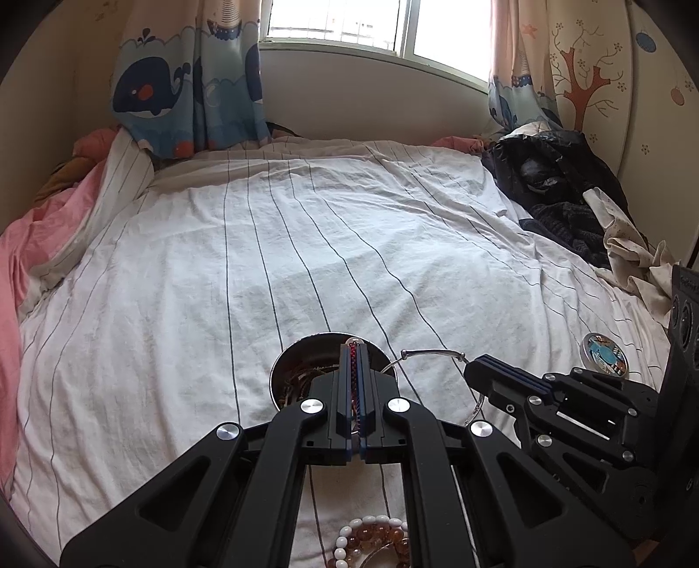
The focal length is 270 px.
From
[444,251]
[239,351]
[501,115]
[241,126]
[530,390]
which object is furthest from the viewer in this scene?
[501,115]

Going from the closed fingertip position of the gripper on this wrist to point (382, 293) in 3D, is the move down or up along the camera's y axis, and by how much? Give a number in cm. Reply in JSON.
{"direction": "up", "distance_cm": 2.4}

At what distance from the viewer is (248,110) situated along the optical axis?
0.691 metres

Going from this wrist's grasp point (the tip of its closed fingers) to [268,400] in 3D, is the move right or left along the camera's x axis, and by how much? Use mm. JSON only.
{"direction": "left", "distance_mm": 69}

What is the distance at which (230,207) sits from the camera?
0.512 m

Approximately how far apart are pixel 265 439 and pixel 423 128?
1231mm

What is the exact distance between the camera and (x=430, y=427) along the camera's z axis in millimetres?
67

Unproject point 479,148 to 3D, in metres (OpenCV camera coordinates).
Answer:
(0.562, -0.581, 0.947)

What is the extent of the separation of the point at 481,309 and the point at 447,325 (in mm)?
60

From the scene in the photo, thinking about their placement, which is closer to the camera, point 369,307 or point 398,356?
point 398,356

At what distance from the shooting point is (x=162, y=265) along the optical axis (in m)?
0.336

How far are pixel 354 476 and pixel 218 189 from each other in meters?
0.644

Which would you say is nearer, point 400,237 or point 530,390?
point 530,390

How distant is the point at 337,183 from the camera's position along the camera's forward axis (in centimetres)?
64.1

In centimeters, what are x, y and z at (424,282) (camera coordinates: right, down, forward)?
(10.2, -0.3, 34.6)

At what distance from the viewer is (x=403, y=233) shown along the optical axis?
0.476 m

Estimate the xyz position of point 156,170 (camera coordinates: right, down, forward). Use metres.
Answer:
(-0.568, -0.341, 0.602)

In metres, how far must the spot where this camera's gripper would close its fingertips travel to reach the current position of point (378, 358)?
0.094

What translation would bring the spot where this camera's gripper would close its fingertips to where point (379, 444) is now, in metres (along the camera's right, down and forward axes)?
(0.009, 0.010, -0.065)

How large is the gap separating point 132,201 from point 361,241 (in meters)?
0.570

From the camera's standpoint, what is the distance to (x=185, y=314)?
0.265 metres

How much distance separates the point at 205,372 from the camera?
21.7 cm

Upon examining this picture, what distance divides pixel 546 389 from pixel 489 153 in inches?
39.70

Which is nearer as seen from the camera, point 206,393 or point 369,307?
point 206,393

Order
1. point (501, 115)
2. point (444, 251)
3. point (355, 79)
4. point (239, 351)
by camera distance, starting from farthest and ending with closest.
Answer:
point (501, 115) → point (355, 79) → point (444, 251) → point (239, 351)

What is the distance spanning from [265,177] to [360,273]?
17.01 inches

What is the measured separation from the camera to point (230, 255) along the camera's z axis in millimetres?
383
